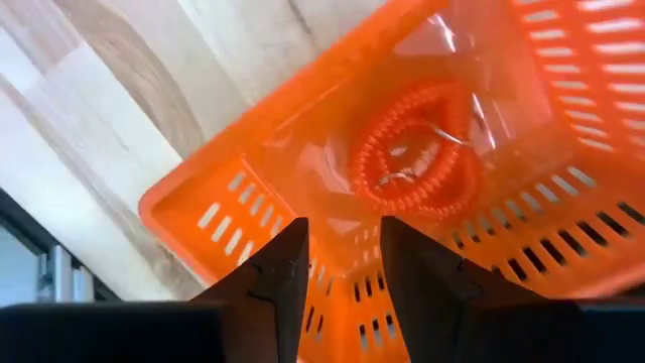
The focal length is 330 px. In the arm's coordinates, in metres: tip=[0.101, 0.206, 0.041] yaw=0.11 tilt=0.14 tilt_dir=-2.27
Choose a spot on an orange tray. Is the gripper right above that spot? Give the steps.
Orange tray: pixel (252, 202)
Spot straight below the gripper: (353, 177)
Gap right in the picture ≈ -0.044 m
Gap up in the picture ≈ -0.009 m
Picture right, in the arm's axes = (cos(yaw), sin(yaw)) = (cos(0.11), sin(0.11)) = (0.994, 0.110)
Picture up, in the arm's axes = (-sin(yaw), cos(yaw)) = (-0.110, 0.994)
Move = gap right × picture right + gap up × picture up = -0.044 × (0.994, 0.110) + (-0.009) × (-0.110, 0.994) = (-0.043, -0.014) m
Target = tip + move = (0.101, 0.206) + (-0.043, -0.014) = (0.058, 0.192) m
Length of the move = √((-0.043)² + (-0.014)²) = 0.045 m
Lined up (within 0.02 m)? 0.045 ≥ 0.02, so no
